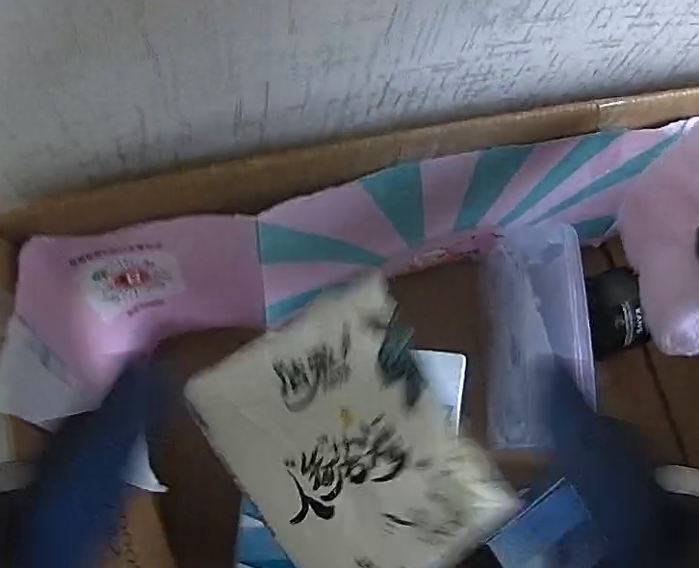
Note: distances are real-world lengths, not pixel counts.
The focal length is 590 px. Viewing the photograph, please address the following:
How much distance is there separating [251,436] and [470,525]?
0.041 m

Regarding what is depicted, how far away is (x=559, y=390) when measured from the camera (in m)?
0.100

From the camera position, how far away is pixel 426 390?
0.101m

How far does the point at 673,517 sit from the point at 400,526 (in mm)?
46

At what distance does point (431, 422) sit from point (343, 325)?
2.3cm

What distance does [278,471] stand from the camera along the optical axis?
0.325 ft

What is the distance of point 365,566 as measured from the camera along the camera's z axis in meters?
0.094

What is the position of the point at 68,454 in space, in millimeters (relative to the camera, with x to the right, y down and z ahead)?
(-41, 26, 78)

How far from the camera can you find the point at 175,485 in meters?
0.200

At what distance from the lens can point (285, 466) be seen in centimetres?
9.9

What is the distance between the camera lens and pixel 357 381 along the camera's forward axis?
10.2cm

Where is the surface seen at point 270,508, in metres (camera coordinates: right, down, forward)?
(-0.014, 0.039, 0.098)

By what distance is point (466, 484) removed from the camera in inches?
3.85

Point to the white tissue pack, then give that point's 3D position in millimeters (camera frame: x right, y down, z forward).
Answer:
(349, 448), at (0, 28, 99)

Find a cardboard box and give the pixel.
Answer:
(310, 168)
